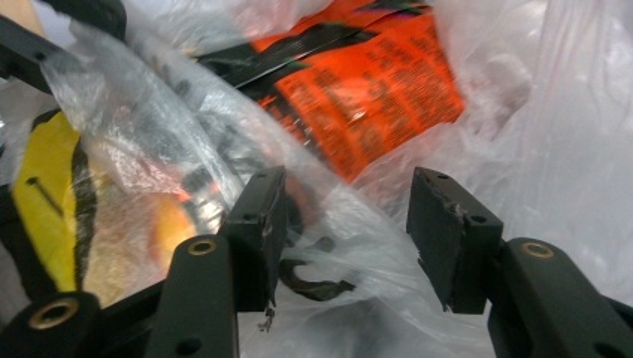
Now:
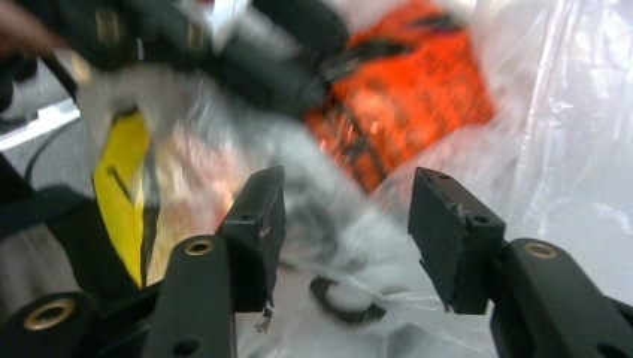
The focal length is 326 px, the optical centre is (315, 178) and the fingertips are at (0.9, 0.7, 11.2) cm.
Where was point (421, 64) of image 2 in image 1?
[377, 54]
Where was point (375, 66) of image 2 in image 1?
[326, 59]
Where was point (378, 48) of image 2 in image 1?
[328, 34]
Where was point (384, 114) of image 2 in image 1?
[337, 112]
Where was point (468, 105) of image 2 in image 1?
[432, 101]
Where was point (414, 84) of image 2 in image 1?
[368, 78]
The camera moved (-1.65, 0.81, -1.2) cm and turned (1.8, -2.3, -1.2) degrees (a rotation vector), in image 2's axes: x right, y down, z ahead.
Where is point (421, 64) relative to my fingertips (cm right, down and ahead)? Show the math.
Same point in image 1: (377, 54)
Lens distortion: small
Corrected for the turn = (377, 54) rotated by (-1.8, 2.3, 1.2) degrees = (392, 66)
Parallax in x = 392 − 421 = -29 px
Pixels from centre = 392 − 315 = 77 px
Depth = (focal length × move right − pixels from centre × move ahead) ÷ parallax = (326 × (-1.65) − 77 × (-1.2)) ÷ (-29) = (-537.9 − (-92.4)) ÷ (-29) = -445.5 ÷ (-29) = 15.4 cm
Right of the camera = (x − centre x) × depth ÷ focal length = (421 − 315) × 15.4 ÷ 326 = 5.0 cm
Down from the camera = (y − centre y) × depth ÷ focal length = (64 − 178) × 15.4 ÷ 326 = -5.4 cm
Offset = (right, down, depth) − fingertips = (5.0, -5.4, 15.4) − (0.9, 0.7, 11.2) = (4.1, -6.1, 4.2) cm
Between the fingers? no
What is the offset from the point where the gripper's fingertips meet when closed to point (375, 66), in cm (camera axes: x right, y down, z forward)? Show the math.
Same point in image 1: (326, 59)
Lens distortion: small
Corrected for the turn = (326, 59) rotated by (-1.8, 2.3, 1.2) degrees = (341, 71)
Parallax in x = 341 − 375 = -34 px
Pixels from centre = 341 − 315 = 26 px
Depth = (focal length × move right − pixels from centre × move ahead) ÷ parallax = (326 × (-1.65) − 26 × (-1.2)) ÷ (-34) = (-537.9 − (-31.2)) ÷ (-34) = -506.7 ÷ (-34) = 14.9 cm
Right of the camera = (x − centre x) × depth ÷ focal length = (375 − 315) × 14.9 ÷ 326 = 2.7 cm
Down from the camera = (y − centre y) × depth ÷ focal length = (66 − 178) × 14.9 ÷ 326 = -5.1 cm
Offset = (right, down, depth) − fingertips = (2.7, -5.1, 14.9) − (0.9, 0.7, 11.2) = (1.8, -5.8, 3.7) cm
Between the fingers? no
